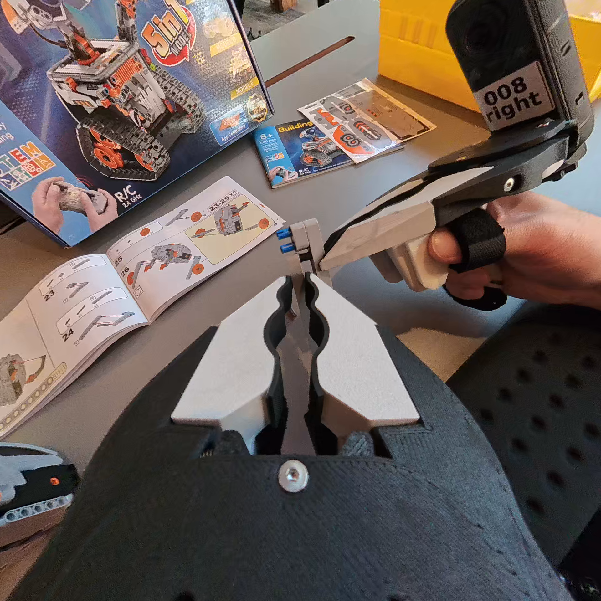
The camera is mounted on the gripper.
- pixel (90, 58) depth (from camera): 9.5 inches
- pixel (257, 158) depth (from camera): 14.2 inches
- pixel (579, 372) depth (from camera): 7.1 inches
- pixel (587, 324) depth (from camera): 7.6 inches
